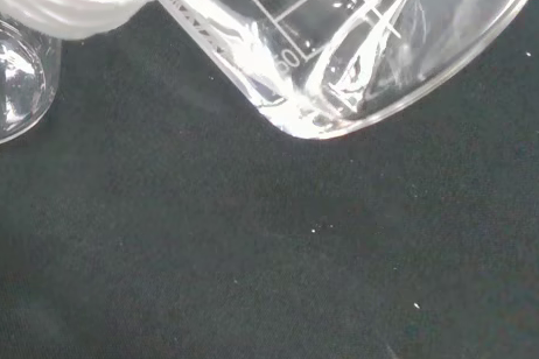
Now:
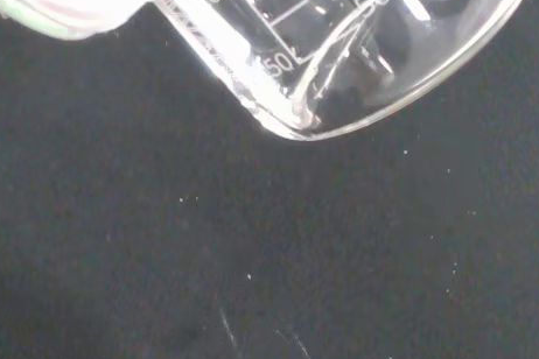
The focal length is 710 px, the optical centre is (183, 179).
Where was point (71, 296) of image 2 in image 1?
[203, 349]
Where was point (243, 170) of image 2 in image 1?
[381, 189]
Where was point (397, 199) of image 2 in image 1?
out of view
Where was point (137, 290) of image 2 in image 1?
[278, 335]
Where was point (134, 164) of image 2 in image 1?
[252, 201]
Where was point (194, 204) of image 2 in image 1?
[329, 233]
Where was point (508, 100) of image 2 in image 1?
out of view
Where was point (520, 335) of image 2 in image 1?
out of view
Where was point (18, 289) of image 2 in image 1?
[142, 347]
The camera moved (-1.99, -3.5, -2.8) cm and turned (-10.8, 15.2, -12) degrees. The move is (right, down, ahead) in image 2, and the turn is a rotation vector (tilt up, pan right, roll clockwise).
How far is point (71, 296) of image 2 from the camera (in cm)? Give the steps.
Match in image 1: (203, 349)
Lens distortion: small
Corrected for the turn = (203, 349) rotated by (10.8, -15.2, 12) degrees = (-8, 196)
Parallax in y = 196 - 296 = -100 px
Pixels from centre = 196 - 179 = 17 px
Depth = (focal length * move down - pixels from centre * move ahead) / parallax = (710 * (-3.5) - 17 * (-2.8)) / (-100) = (-2485 - (-47.6)) / (-100) = -2437.4 / (-100) = 24.4 cm
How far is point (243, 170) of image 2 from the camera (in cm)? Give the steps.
Match in image 1: (381, 189)
Lens distortion: small
Corrected for the turn = (381, 189) rotated by (10.8, -15.2, 12) degrees = (197, 77)
Parallax in y = 77 - 170 = -93 px
Pixels from centre = 77 - 179 = -102 px
Depth = (focal length * move down - pixels from centre * move ahead) / parallax = (710 * (-3.5) - (-102) * (-2.8)) / (-93) = (-2485 - 285.6) / (-93) = -2770.6 / (-93) = 29.8 cm
